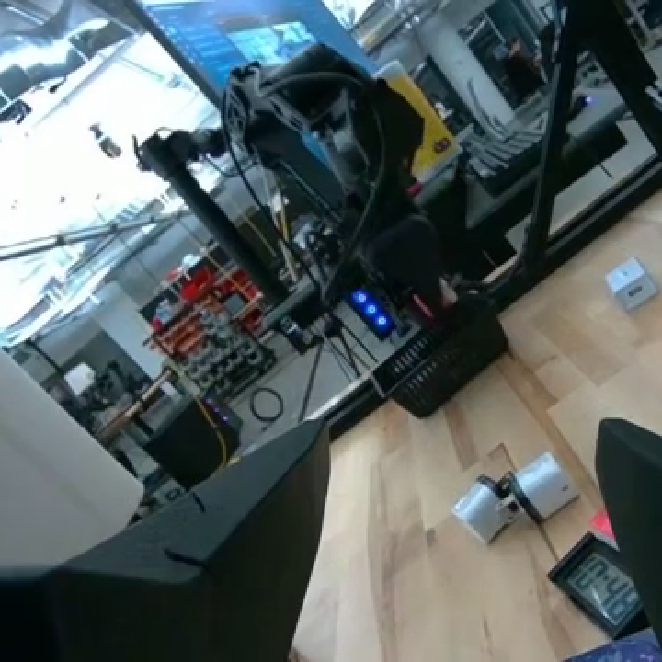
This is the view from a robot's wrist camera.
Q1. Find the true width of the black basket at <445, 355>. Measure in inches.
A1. approximately 3.0 in

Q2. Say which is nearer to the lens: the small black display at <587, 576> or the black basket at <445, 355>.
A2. the small black display

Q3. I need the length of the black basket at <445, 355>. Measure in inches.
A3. approximately 5.5 in

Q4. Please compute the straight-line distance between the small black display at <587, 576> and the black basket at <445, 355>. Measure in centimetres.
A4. approximately 33.4 cm

